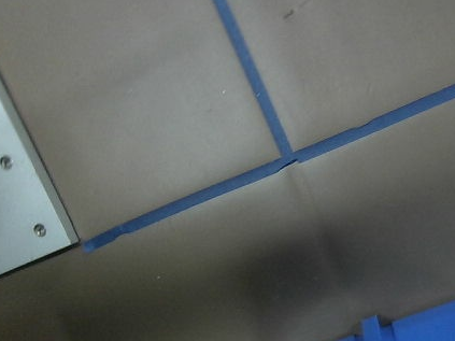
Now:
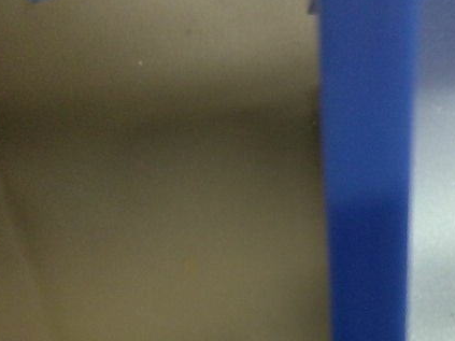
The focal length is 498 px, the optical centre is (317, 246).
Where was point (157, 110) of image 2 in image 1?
[174, 304]
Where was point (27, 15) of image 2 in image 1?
[87, 259]
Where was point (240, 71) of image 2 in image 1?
[223, 271]
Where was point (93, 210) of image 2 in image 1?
out of view
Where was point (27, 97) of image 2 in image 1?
[92, 308]
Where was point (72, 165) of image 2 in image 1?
out of view
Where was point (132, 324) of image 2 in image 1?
out of view
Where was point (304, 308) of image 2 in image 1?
out of view
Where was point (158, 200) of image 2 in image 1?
out of view
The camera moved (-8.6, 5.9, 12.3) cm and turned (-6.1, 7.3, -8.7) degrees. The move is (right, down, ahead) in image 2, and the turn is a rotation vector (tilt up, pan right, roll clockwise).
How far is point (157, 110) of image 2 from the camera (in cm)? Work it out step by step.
In image 1: (174, 304)
Lens distortion: small
Corrected for the turn = (174, 304) rotated by (6.1, -7.3, 8.7) degrees = (100, 224)
Shift in y = 224 − 110 = 114 px
Pixels from centre = 224 − 246 = -22 px
Depth = (focal length × move down − pixels from centre × move ahead) ÷ shift = (498 × 5.9 − (-22) × 12.3) ÷ 114 = (2938.2 − (-270.6)) ÷ 114 = 3208.8 ÷ 114 = 28.1 cm
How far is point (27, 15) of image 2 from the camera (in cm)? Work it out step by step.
In image 1: (87, 259)
Lens distortion: small
Corrected for the turn = (87, 259) rotated by (6.1, -7.3, 8.7) degrees = (8, 162)
Shift in y = 162 − 15 = 147 px
Pixels from centre = 162 − 246 = -84 px
Depth = (focal length × move down − pixels from centre × move ahead) ÷ shift = (498 × 5.9 − (-84) × 12.3) ÷ 147 = (2938.2 − (-1033.2)) ÷ 147 = 3971.4 ÷ 147 = 27.0 cm
